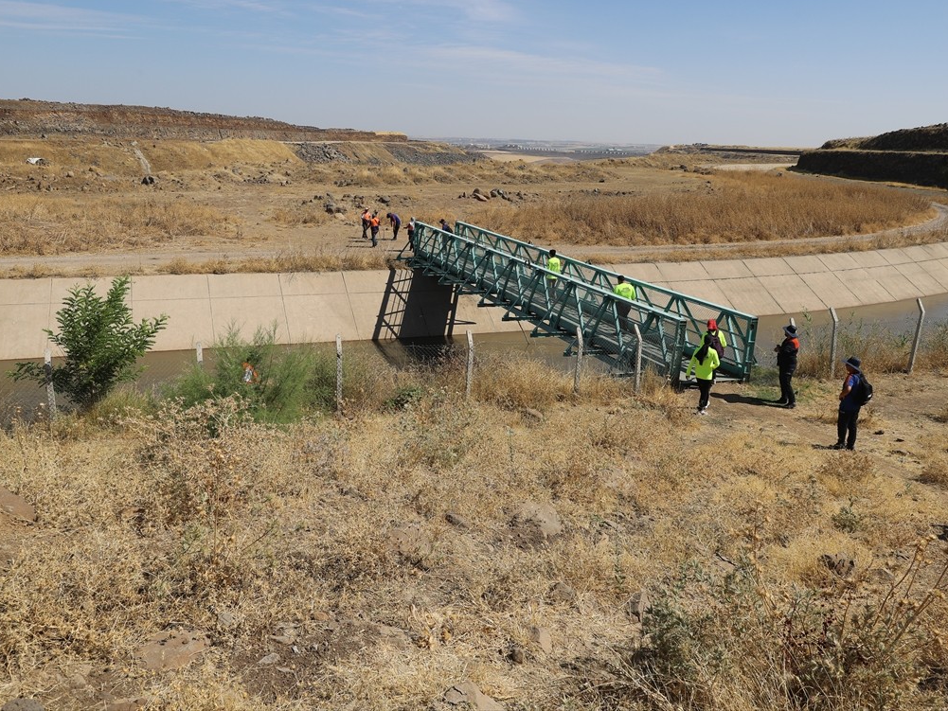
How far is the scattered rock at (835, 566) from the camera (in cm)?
642.2
